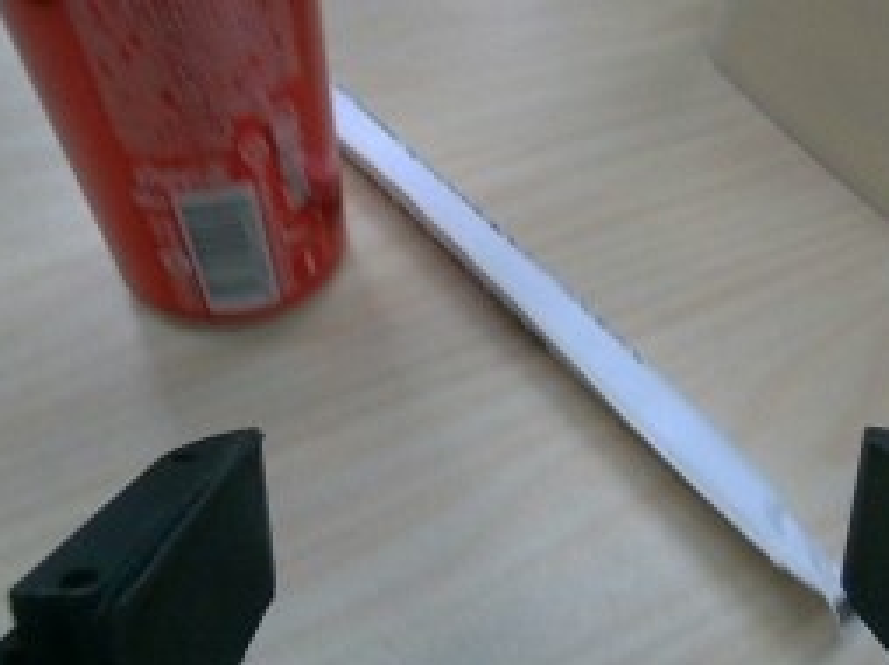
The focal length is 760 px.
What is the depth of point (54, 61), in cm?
12.8
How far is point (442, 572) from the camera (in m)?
0.153
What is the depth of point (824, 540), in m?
0.164
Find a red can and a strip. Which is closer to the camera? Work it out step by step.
Red can: at (180, 85), depth ≈ 13.1 cm
Strip: at (645, 400), depth ≈ 17.2 cm
Compare the depths: 13.1 < 17.2
Closer to the camera: red can
